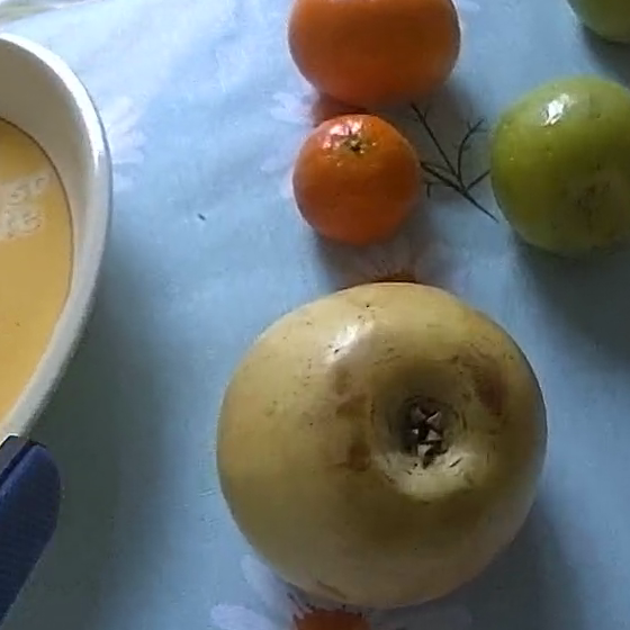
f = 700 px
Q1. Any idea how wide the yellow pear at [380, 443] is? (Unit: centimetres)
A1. 6.4 centimetres

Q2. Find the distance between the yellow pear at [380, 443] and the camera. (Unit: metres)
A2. Maybe 0.119 metres.

